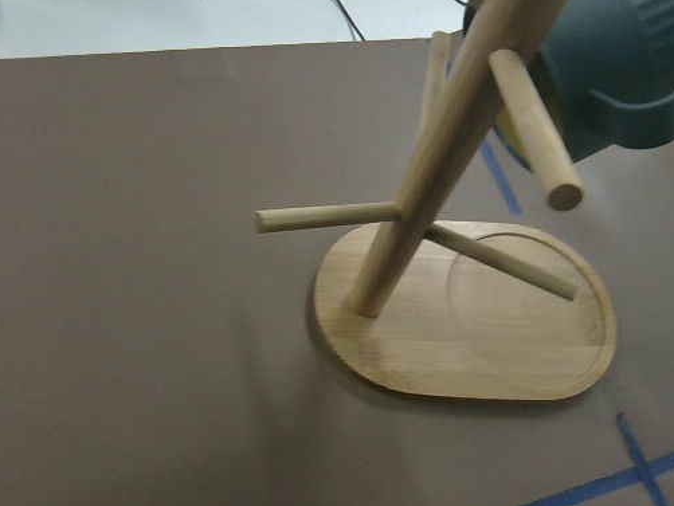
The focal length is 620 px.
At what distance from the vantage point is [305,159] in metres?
0.477

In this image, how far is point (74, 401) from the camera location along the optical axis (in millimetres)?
352

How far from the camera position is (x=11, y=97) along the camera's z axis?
0.437m

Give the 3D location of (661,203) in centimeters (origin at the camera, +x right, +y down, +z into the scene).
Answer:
(29.6, -4.5, 56.1)

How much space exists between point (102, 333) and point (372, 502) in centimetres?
18.8

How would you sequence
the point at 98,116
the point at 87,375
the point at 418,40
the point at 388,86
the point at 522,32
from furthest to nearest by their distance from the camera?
the point at 418,40
the point at 388,86
the point at 98,116
the point at 87,375
the point at 522,32

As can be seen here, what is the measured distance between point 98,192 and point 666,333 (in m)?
0.437

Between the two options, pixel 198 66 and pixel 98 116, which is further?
pixel 198 66

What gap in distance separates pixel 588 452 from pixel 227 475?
9.50 inches

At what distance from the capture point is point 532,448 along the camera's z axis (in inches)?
16.01

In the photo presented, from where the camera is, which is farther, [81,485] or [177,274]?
[177,274]

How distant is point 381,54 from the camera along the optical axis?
55.7cm

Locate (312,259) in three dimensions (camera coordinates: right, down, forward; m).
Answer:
(-0.017, 0.005, 0.435)

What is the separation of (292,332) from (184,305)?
70 mm

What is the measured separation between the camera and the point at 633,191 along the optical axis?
0.558 meters

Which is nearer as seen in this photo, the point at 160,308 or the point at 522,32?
the point at 522,32

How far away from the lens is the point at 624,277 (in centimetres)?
50.5

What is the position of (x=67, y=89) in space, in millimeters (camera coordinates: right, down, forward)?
(-190, -116, 452)

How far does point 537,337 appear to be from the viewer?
17.51 inches

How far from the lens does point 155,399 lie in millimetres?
363

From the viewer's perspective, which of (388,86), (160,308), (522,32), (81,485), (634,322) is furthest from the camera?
(388,86)

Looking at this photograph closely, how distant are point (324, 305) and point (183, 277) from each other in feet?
0.304

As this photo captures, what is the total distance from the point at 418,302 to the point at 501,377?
76 mm
